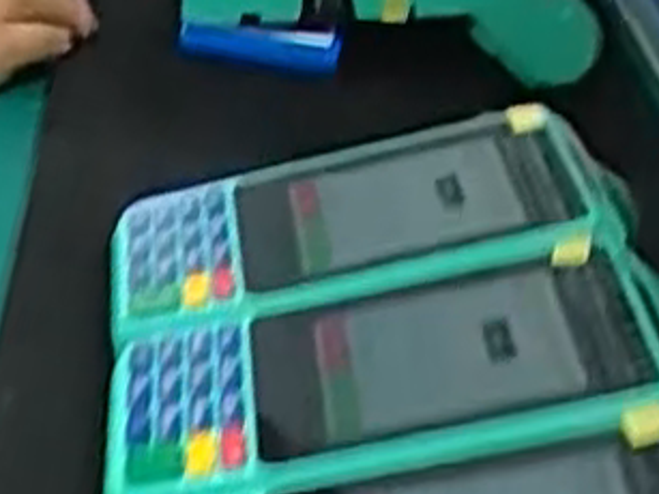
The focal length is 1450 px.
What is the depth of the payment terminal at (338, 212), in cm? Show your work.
Edges: (110, 275), (599, 172)
Physical size ≈ 14.8 cm
Size in pixels = √((599 − 110)² + (275 − 172)²) = 500 px
Distance from the camera = focal length × physical size ÷ size in pixels = 1450 × 14.8 ÷ 500 = 42.9 cm
